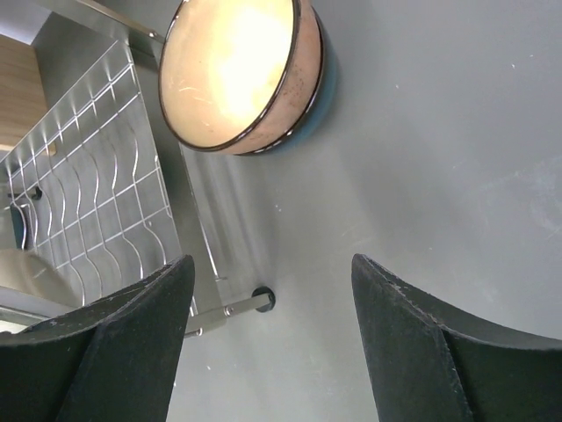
gripper pushed 7 cm where it points... still short of the tan bowl near x=237, y=88?

yes

How far does the tan bowl near x=237, y=88 sit to either side of the jaws? Round it.

left: 3 cm

